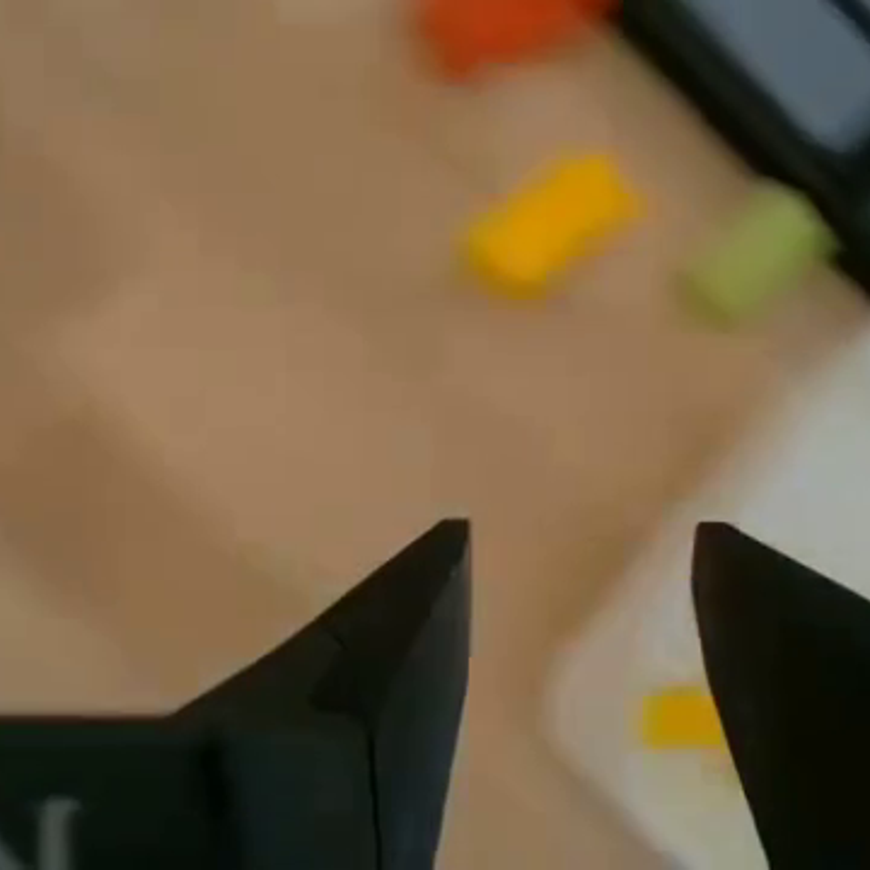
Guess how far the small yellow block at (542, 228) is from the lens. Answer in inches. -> 11.1
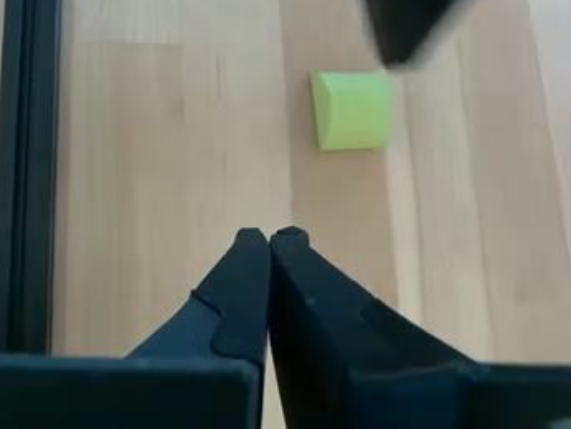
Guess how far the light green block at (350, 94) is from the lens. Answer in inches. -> 9.4
